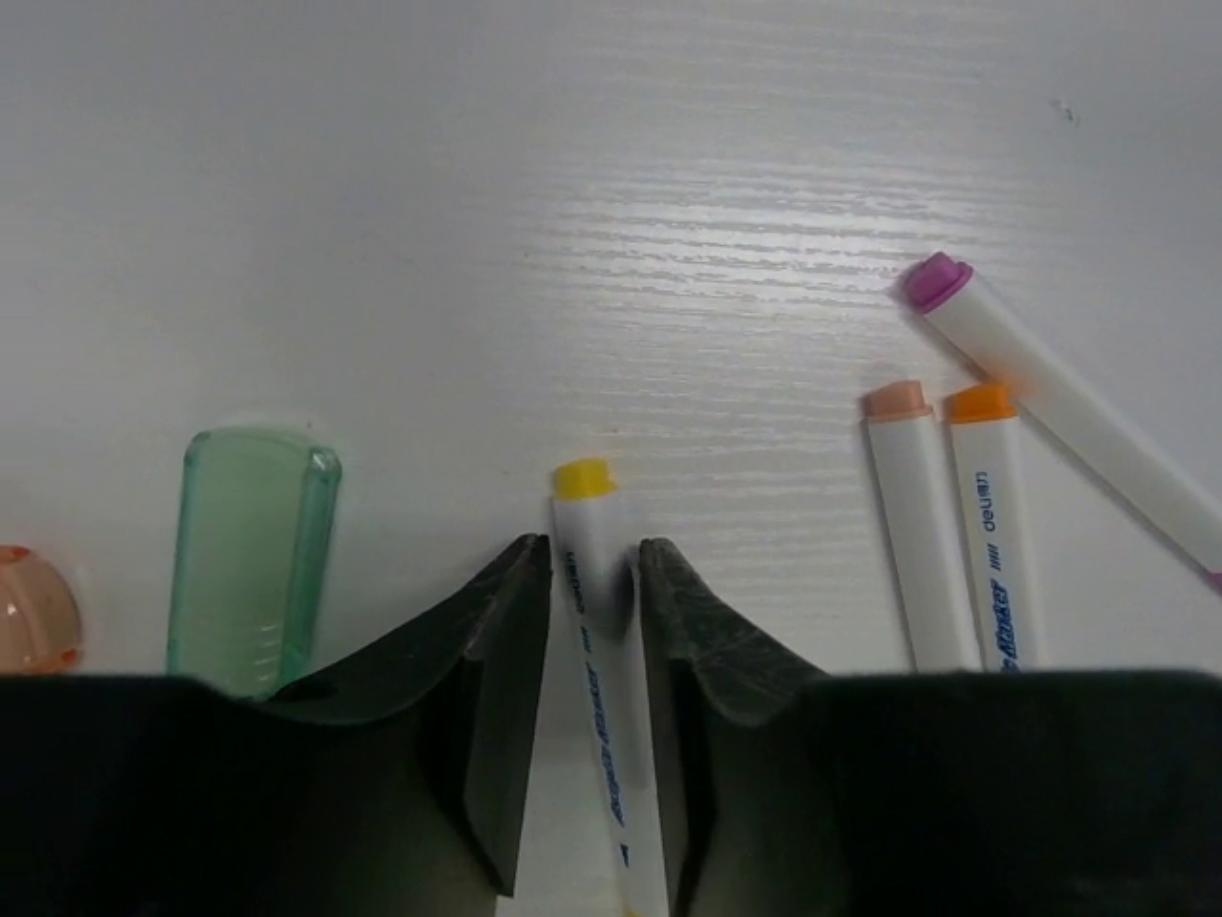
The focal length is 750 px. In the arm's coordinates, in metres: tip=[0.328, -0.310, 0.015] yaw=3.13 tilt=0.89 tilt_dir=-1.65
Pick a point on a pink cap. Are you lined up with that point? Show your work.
Pink cap: at (940, 276)
Going straight down, the gripper lands at: (586, 550)
Error right in the image ≈ 0.069 m
Error up in the image ≈ 0.054 m
Image right, in the arm's axes = (cos(yaw), sin(yaw)) = (cos(3.13), sin(3.13)) = (-1.000, 0.012)
Image up, in the arm's axes = (-sin(yaw), cos(yaw)) = (-0.012, -1.000)
Move = error right × image right + error up × image up = 0.069 × (-1.000, 0.012) + 0.054 × (-0.012, -1.000) = (-0.070, -0.053) m
New position = tip + move = (0.328, -0.310) + (-0.070, -0.053) = (0.258, -0.363) m
Length of the move = √((-0.070)² + (-0.053)²) = 0.088 m
Lined up (within 0.02 m)? 0.088 ≥ 0.02, so no
